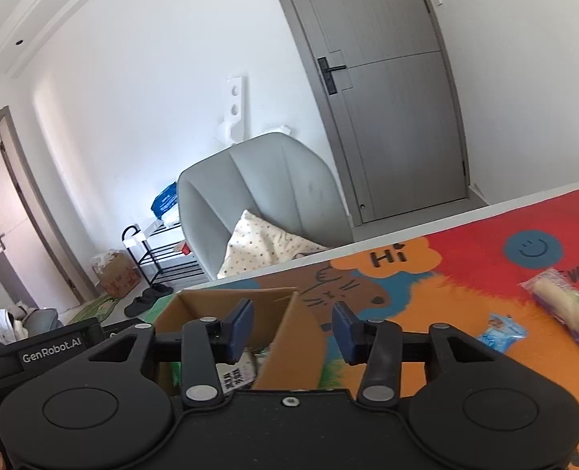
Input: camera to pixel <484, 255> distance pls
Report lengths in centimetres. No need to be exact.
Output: The depth is 35cm.
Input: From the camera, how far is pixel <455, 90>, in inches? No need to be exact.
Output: The camera is 60in from pixel <455, 90>.
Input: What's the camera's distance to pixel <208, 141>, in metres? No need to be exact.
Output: 1.85m, roughly.
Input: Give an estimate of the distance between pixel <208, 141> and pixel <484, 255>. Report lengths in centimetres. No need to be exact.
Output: The distance is about 181cm.
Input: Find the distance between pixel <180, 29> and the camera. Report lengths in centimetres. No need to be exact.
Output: Maybe 150cm.
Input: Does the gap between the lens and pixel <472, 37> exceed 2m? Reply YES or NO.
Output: NO
